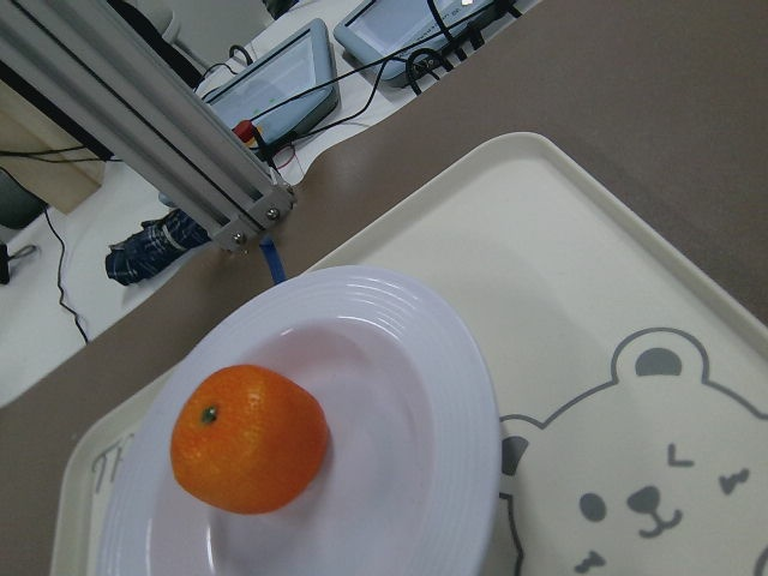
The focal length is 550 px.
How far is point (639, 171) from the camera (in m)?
0.284
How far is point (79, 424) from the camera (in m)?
0.422
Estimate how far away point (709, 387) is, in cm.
21.0
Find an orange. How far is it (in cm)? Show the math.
Pixel: (249, 438)
Endpoints: (182, 408), (314, 474)
Apparent size = √((314 − 182)² + (474 − 408)²) = 148 px
Physical size ≈ 7.1 cm
Depth = focal length × physical size ÷ apparent size = 550 × 7.1 ÷ 148 = 26.4 cm
